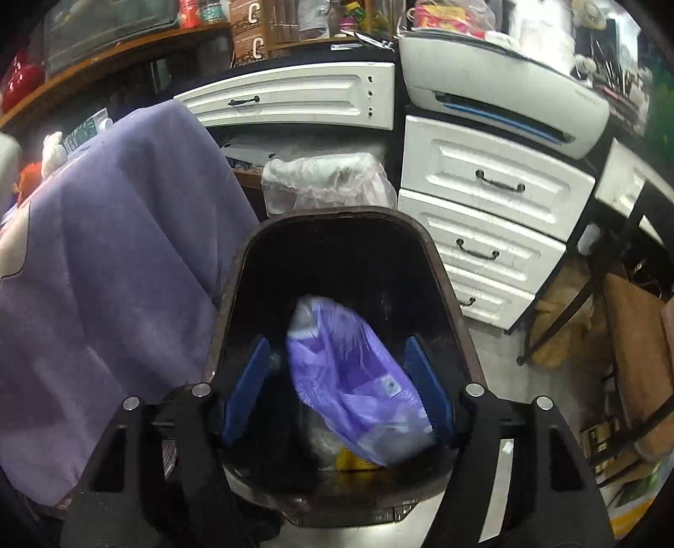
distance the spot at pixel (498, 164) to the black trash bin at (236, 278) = 497 mm
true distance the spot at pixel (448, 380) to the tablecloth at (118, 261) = 192 mm
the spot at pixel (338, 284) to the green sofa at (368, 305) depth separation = not in view
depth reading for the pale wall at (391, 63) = not in the image
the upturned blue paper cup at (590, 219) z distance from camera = not in frame
